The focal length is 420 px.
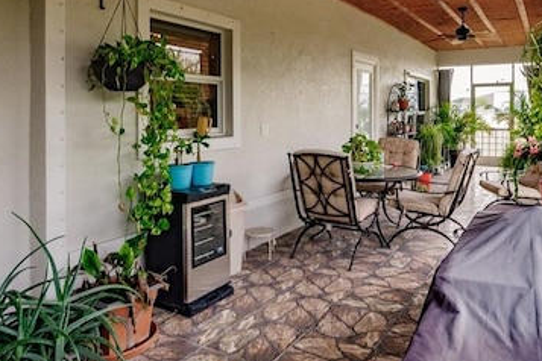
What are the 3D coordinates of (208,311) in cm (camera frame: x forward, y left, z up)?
(306, 39, -86)

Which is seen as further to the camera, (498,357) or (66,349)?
(66,349)

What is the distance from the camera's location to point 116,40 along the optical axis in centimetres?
289

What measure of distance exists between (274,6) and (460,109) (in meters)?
7.11

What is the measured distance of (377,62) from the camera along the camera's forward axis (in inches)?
260

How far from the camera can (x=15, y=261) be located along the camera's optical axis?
2753 mm

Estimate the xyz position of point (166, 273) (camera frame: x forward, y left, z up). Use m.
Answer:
(3.03, 0.68, -0.60)

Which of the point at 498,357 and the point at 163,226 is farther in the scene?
the point at 163,226

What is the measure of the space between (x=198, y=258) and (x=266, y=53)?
2236 mm

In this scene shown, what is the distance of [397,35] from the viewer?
735cm

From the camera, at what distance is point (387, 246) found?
412 cm

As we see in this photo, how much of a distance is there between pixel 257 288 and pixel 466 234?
202 centimetres

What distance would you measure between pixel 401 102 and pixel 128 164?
5449mm

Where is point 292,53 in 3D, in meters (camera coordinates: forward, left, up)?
(4.64, -0.26, 1.45)

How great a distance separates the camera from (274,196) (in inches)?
178

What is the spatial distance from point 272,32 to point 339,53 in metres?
1.54

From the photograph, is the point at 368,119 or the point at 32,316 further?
the point at 368,119

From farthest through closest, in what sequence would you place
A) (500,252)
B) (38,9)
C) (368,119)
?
(368,119) → (38,9) → (500,252)

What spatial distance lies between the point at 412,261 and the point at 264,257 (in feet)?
4.43

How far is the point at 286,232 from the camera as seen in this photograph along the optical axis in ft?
15.7

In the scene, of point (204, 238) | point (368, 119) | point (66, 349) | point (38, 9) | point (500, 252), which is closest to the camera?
point (500, 252)

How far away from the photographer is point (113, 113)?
9.70ft

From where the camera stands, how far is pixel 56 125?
2644 millimetres
